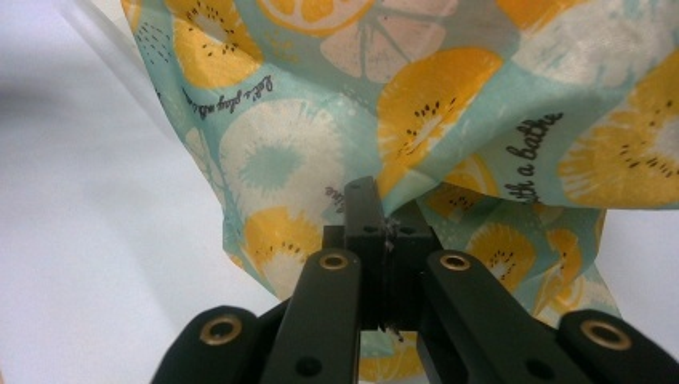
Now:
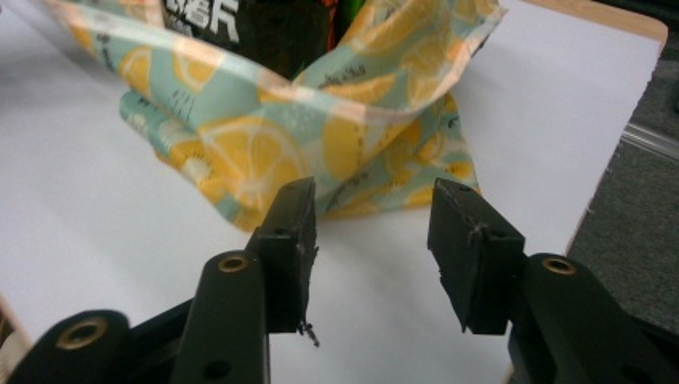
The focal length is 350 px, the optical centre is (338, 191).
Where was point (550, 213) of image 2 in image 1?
out of view
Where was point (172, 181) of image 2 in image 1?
[238, 277]
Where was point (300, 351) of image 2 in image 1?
out of view
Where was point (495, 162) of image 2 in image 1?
[641, 315]
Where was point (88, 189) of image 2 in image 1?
[139, 272]
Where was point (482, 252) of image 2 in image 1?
on the gripper
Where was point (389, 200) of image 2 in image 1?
hidden
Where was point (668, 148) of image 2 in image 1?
out of view
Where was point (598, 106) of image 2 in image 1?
out of view
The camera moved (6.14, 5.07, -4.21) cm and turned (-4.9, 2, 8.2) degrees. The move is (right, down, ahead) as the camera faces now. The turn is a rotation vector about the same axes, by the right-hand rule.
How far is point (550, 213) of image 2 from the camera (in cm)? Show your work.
Match in image 1: out of view, so can't triangulate
Estimated depth ≈ 22.7 cm
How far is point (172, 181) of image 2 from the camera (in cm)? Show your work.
Match in image 1: (238, 277)
Lens distortion: small
Without the rotation = (238, 277) rotated by (4.9, -2, -8.2) degrees = (238, 261)
Parallax in y = 261 - 181 = 80 px
Pixels from centre = 261 - 191 = 70 px
Depth = (focal length * move down - pixels from centre * move ahead) / parallax = (350 * 5.07 - 70 * (-4.21)) / 80 = (1774.5 - (-294.7)) / 80 = 2069.2 / 80 = 25.9 cm
